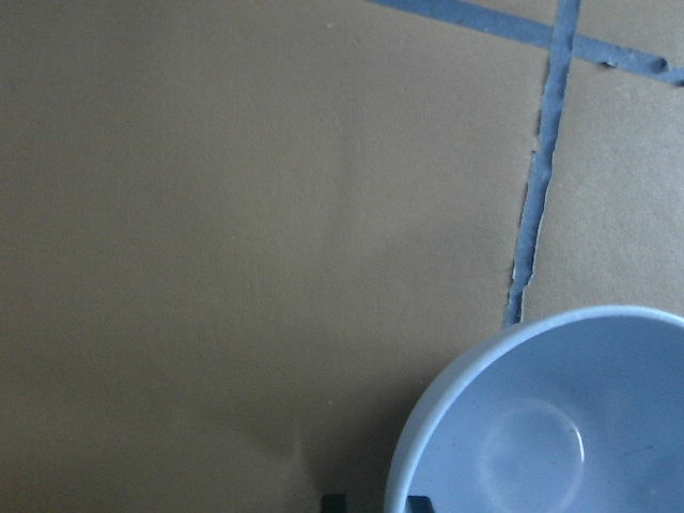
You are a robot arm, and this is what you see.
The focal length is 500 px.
Query: what depth is the point at <425, 122> at
(in inches) Leave out the unit.
Result: 7.8
Query: Quick one: depth of the point at <102, 280>? (in inches) Leave out the unit.
Result: 7.1
Query: Please estimate how far the point at <626, 378> lies from the point at <503, 205>. (in inches) Leave out the unit.
Result: 3.1
Query: Is the point at <339, 292> at less than 5 inches from the camera? Return a boolean.
Result: False
Query: So how far away from us is the point at <281, 197> in this picture? (in inches) Leave out the unit.
Result: 7.5
Query: Can you tell how far the point at <503, 205> is from the camera? (in inches) Leave out the unit.
Result: 7.9
